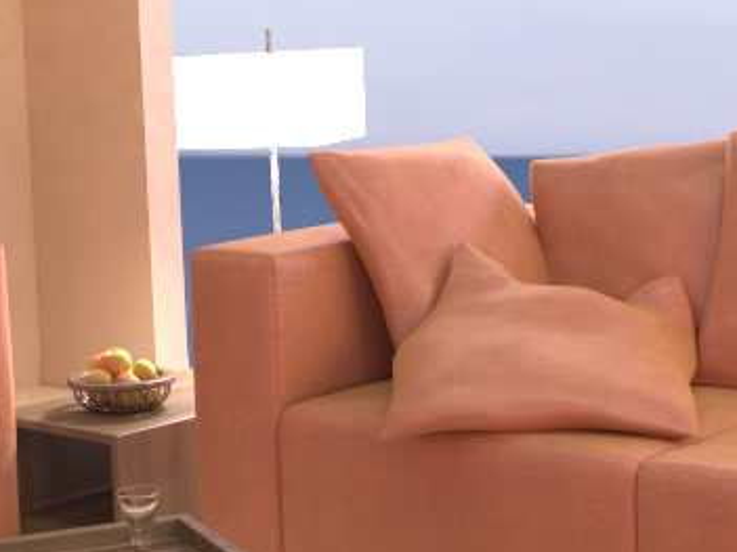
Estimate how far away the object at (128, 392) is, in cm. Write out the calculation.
Edges: (68, 385), (174, 382)
Actual size ≈ 22.9 cm
Size in pixels = √((174 - 68)² + (385 - 382)²) = 106 px
Focal length ≈ 1860 px
Distance = focal length · actual size / size in pixels = 1860 · 22.9 / 106 = 401.8 cm
